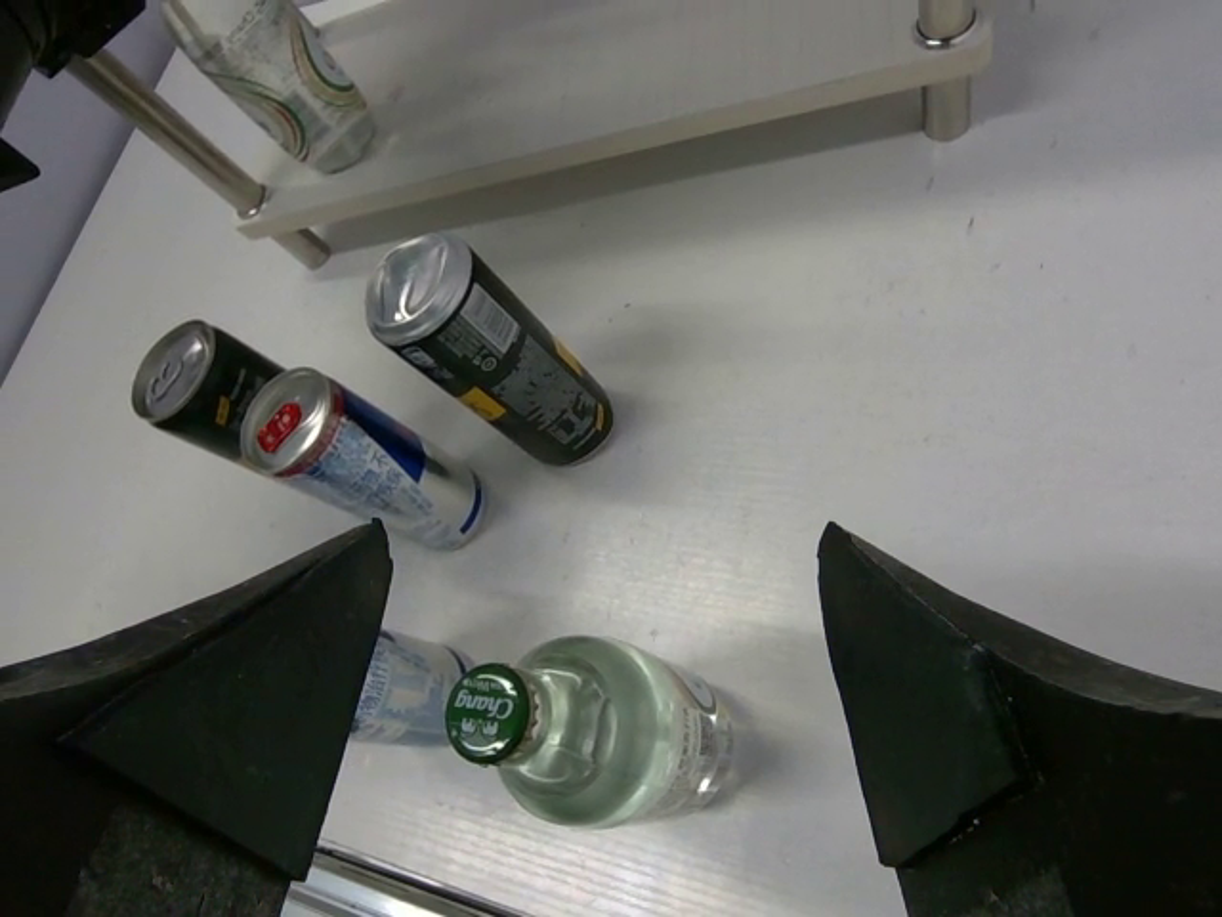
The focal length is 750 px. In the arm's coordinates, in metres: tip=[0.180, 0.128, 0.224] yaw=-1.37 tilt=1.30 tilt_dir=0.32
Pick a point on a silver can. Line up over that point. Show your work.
Silver can: at (413, 673)
Spot straight below the gripper: (808, 673)
Gap right in the picture ≈ -0.172 m
Gap up in the picture ≈ 0.000 m
Picture right, in the arm's axes = (cos(yaw), sin(yaw)) = (cos(-1.37), sin(-1.37)) = (0.199, -0.980)
Picture up, in the arm's axes = (-sin(yaw), cos(yaw)) = (0.980, 0.199)
Move = gap right * picture right + gap up * picture up = -0.172 * (0.199, -0.980) + 0.000 * (0.980, 0.199) = (-0.034, 0.169) m
New position = tip + move = (0.180, 0.128) + (-0.034, 0.169) = (0.146, 0.297) m
Length of the move = sqrt((-0.034)^2 + 0.169^2) = 0.172 m
Lined up before the move (within 0.02 m)? 0.172 >= 0.02, so no
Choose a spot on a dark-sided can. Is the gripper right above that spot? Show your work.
Dark-sided can: at (197, 383)
Spot straight below the gripper: (808, 673)
Gap right in the picture ≈ -0.244 m
Gap up in the picture ≈ 0.124 m
Picture right, in the arm's axes = (cos(yaw), sin(yaw)) = (cos(-1.37), sin(-1.37)) = (0.199, -0.980)
Picture up, in the arm's axes = (-sin(yaw), cos(yaw)) = (0.980, 0.199)
Move = gap right * picture right + gap up * picture up = -0.244 * (0.199, -0.980) + 0.124 * (0.980, 0.199) = (0.073, 0.264) m
New position = tip + move = (0.180, 0.128) + (0.073, 0.264) = (0.253, 0.392) m
Length of the move = sqrt(0.073^2 + 0.264^2) = 0.274 m
Lined up (within 0.02 m)? 0.274 >= 0.02, so no
